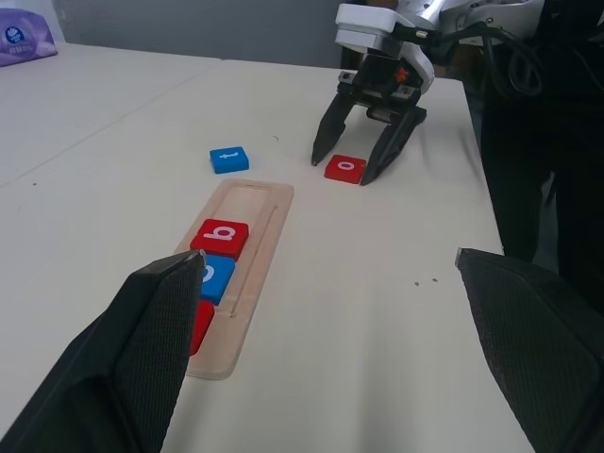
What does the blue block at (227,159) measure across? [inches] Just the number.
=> 1.2
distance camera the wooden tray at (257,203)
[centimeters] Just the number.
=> 28.8
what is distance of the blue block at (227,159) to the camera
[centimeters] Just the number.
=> 33.1
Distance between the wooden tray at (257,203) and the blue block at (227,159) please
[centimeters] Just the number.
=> 6.7
